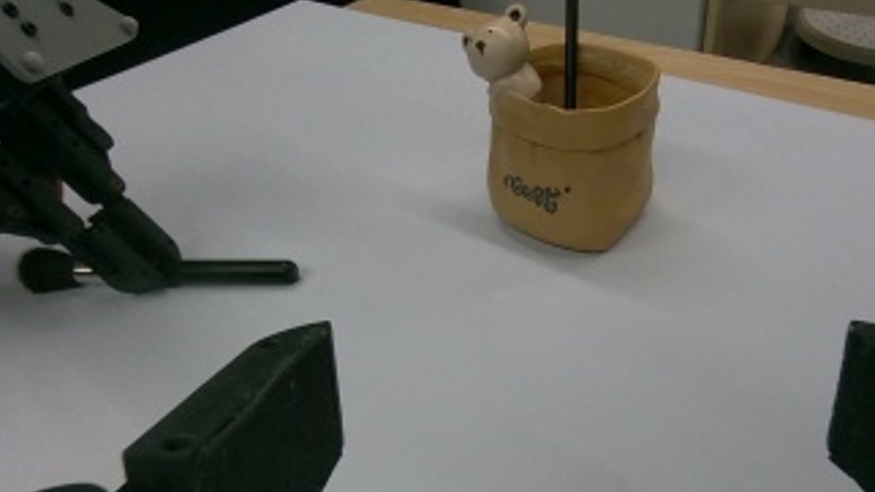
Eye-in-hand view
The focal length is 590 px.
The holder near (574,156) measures 7.5 cm across.
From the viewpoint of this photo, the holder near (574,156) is 25.6 cm away.
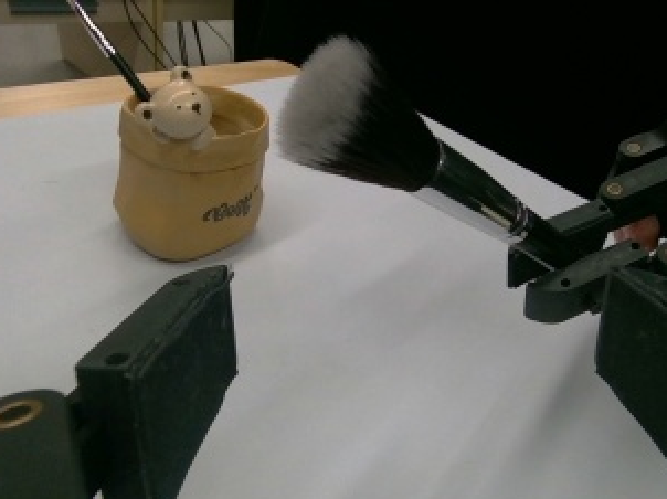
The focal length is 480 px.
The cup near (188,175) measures 7.4 cm across.
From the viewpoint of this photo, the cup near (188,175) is 24.4 cm away.
